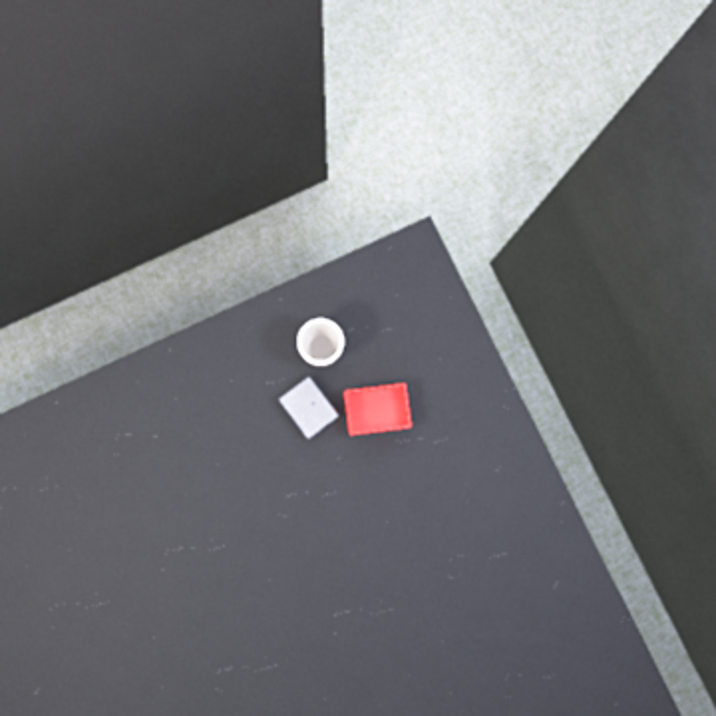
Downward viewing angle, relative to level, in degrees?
83
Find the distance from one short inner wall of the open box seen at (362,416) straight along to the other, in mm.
70
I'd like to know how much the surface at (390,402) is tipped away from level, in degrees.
0
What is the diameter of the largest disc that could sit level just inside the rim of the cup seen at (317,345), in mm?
47
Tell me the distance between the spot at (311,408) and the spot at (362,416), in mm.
67
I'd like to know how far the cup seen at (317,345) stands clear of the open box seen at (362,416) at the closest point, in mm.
39
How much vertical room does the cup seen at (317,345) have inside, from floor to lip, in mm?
54
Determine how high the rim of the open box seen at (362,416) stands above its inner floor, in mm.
23
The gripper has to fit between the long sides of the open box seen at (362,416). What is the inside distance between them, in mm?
49
